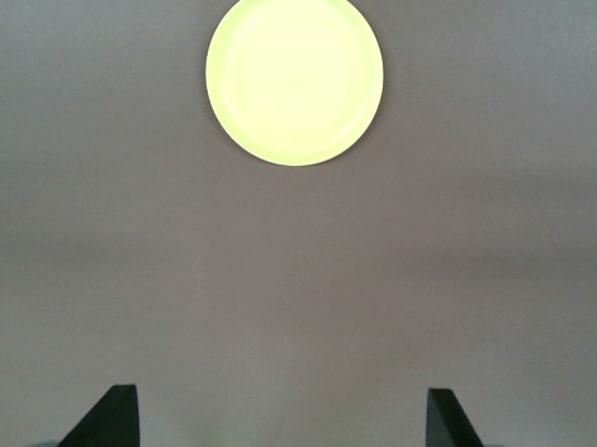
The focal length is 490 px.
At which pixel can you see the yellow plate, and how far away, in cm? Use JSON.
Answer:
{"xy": [294, 75], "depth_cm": 52.3}

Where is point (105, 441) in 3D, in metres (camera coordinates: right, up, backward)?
(-0.050, -0.057, -0.130)

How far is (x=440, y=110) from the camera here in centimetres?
52.8

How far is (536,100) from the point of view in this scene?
1.701 ft

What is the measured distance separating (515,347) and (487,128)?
0.284 meters

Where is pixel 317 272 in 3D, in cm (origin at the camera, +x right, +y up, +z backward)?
(2.3, -6.0, -59.5)

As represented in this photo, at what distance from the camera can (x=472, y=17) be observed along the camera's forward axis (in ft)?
1.630

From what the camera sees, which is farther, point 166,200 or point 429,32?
point 166,200

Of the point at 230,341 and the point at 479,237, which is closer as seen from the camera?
the point at 479,237

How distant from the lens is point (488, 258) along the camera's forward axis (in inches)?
22.72

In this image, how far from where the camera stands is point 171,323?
626 mm

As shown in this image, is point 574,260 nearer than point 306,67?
No

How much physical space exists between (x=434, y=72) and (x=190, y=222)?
1.055 feet

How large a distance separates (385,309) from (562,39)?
360 mm

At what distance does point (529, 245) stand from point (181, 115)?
428 mm

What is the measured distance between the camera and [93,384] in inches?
26.04

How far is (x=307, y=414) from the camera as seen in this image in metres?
0.661

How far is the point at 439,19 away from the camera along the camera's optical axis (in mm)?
500
